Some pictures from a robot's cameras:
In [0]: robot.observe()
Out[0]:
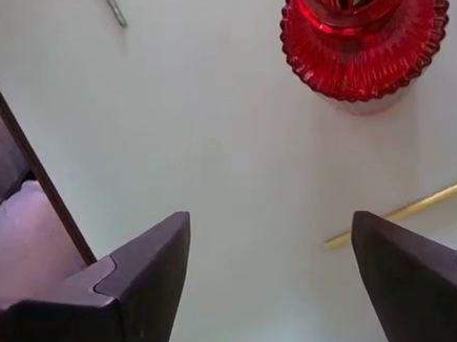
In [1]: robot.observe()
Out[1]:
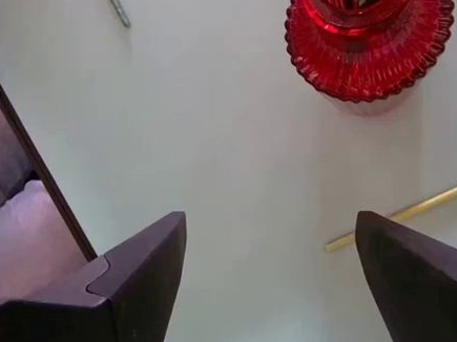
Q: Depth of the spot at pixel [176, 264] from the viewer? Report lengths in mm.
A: about 93mm
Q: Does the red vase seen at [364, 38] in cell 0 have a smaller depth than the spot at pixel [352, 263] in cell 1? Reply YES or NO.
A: YES
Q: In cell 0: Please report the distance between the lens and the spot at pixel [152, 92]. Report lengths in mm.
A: about 261mm
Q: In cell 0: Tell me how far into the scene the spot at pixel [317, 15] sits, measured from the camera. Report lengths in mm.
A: about 91mm
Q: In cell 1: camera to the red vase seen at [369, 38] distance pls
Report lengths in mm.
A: about 96mm
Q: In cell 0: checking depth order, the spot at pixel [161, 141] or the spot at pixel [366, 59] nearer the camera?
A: the spot at pixel [366, 59]
